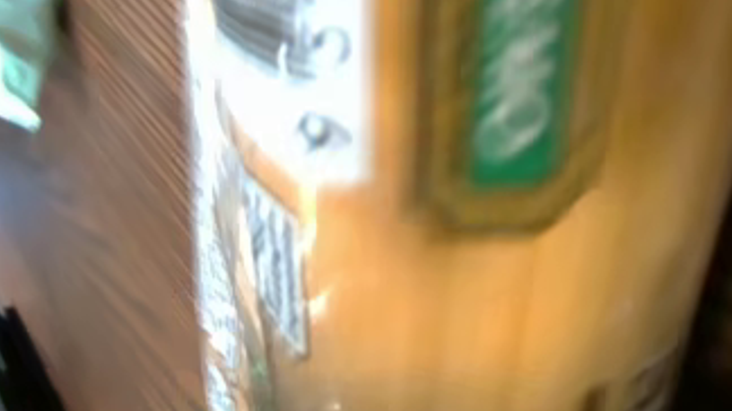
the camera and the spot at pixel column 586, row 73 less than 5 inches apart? yes
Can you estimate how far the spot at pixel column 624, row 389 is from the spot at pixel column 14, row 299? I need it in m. ~0.476 metres
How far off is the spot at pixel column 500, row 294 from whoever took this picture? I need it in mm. Looks like 61 millimetres.
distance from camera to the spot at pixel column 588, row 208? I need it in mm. Depth: 58 millimetres.
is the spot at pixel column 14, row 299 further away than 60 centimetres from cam no
